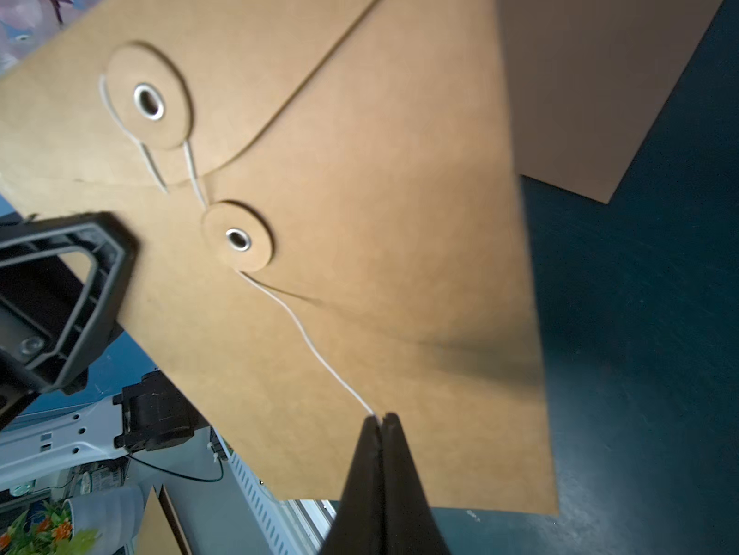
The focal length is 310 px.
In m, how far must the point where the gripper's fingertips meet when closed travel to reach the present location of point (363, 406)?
0.039

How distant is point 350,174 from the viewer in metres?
0.081

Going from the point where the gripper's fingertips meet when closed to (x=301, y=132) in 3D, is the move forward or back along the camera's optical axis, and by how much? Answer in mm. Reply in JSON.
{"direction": "back", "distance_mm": 20}

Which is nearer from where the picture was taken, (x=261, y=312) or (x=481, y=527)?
(x=261, y=312)

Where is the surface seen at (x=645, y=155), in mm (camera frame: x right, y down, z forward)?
(203, -83, 220)

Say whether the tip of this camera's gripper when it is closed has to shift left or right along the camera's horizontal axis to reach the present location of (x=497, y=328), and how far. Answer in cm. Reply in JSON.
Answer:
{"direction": "right", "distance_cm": 3.8}

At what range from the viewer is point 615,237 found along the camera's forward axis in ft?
0.751

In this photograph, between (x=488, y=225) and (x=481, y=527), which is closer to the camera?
(x=488, y=225)

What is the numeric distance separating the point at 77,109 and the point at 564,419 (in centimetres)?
31.7

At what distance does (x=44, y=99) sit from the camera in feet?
0.288

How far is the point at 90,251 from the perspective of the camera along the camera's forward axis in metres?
0.111

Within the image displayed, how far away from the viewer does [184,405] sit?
0.436 metres

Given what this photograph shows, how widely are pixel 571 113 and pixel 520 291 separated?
24.0 cm

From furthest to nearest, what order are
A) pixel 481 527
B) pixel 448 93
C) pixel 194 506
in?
pixel 194 506 > pixel 481 527 > pixel 448 93

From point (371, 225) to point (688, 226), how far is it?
24.5 centimetres

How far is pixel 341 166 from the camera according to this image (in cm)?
8.1

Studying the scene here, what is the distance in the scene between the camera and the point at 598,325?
23.3 centimetres

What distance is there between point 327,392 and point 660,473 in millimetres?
234

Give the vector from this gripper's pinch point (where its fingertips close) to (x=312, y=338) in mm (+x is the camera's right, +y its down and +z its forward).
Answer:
(-24, -24, 21)

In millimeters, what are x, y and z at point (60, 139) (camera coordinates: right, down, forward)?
(-94, -39, 94)

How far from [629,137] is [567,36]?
0.103 metres

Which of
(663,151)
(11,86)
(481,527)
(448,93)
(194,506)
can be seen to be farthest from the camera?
(194,506)

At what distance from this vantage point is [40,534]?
61.9cm

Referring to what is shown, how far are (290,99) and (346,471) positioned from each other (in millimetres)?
165

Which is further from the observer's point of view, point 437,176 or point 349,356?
point 349,356

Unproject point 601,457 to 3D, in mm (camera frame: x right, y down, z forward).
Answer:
(168, 120, 228)

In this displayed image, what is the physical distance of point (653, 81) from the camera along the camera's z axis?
0.218 m
